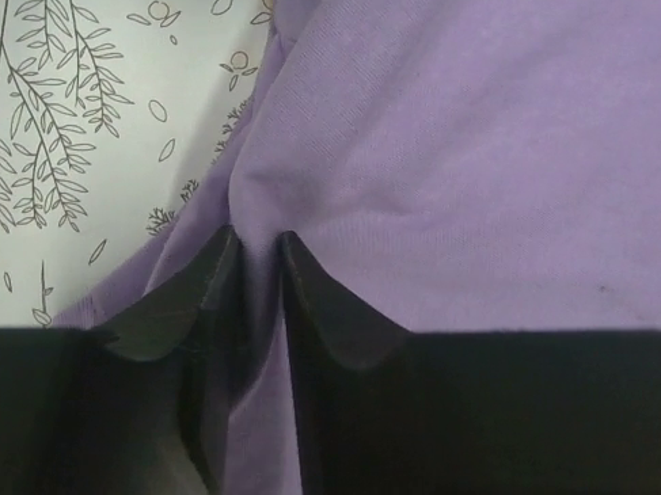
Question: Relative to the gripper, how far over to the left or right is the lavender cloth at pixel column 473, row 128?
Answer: right 67 millimeters

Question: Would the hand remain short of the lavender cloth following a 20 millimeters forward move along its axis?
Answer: yes

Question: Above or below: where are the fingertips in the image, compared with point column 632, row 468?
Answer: above

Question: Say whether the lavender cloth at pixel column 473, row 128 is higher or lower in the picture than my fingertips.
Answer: higher

